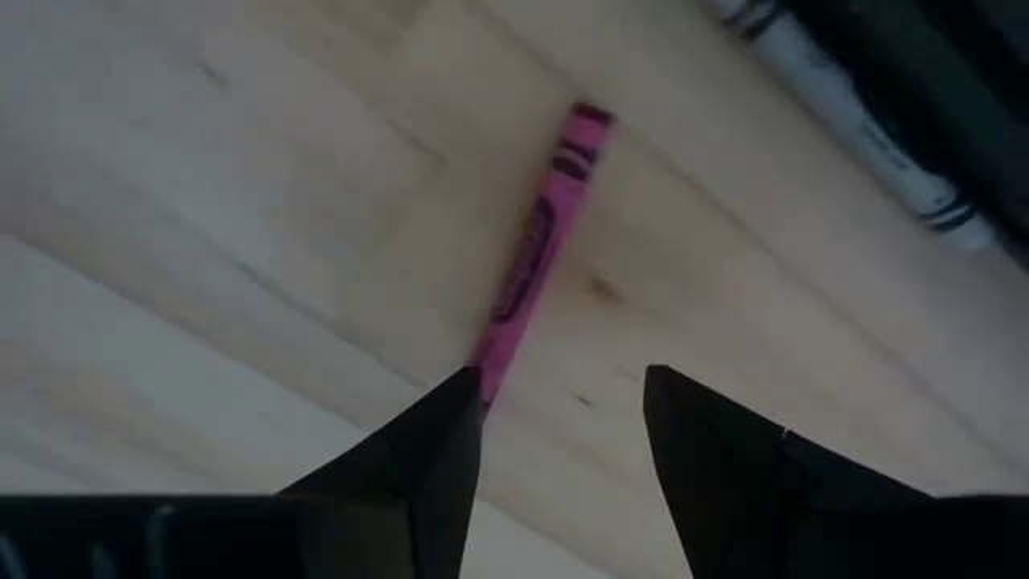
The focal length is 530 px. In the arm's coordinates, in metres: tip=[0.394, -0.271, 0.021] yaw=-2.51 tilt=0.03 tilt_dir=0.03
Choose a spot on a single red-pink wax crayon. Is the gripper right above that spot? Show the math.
Single red-pink wax crayon: pixel (536, 256)
Where the gripper would land: (565, 338)
Gap right in the image ≈ -0.007 m
Gap up in the image ≈ 0.020 m
Image right, in the arm's axes = (cos(yaw), sin(yaw)) = (cos(-2.51), sin(-2.51)) = (-0.807, -0.590)
Image up, in the arm's axes = (-sin(yaw), cos(yaw)) = (0.590, -0.807)
Move = gap right * image right + gap up * image up = -0.007 * (-0.807, -0.590) + 0.020 * (0.590, -0.807) = (0.017, -0.012) m
New position = tip + move = (0.394, -0.271) + (0.017, -0.012) = (0.411, -0.283) m
Distance to move = sqrt(0.017^2 + (-0.012)^2) = 0.021 m
Lined up (within 0.02 m)? 0.021 >= 0.02, so no
